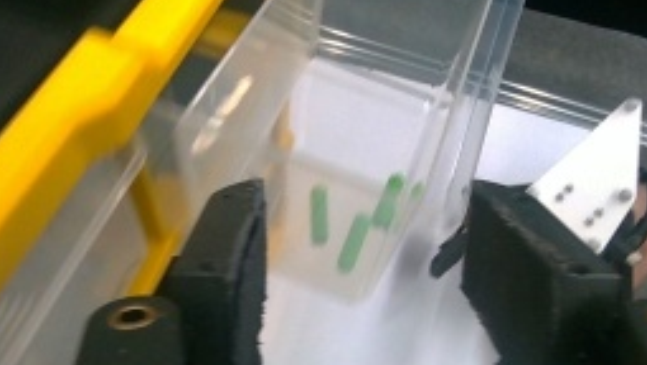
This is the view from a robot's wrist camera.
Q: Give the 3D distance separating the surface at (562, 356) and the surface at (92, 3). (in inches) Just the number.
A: 5.6
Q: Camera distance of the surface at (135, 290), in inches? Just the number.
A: 8.0
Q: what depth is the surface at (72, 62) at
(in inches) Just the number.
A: 5.1
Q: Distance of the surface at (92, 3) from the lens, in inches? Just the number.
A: 5.9
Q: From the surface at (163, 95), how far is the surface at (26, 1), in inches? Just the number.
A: 1.7
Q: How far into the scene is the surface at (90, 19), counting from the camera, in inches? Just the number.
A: 5.7
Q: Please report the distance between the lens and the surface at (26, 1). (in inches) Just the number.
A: 5.8
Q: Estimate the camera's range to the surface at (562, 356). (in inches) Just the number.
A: 2.9
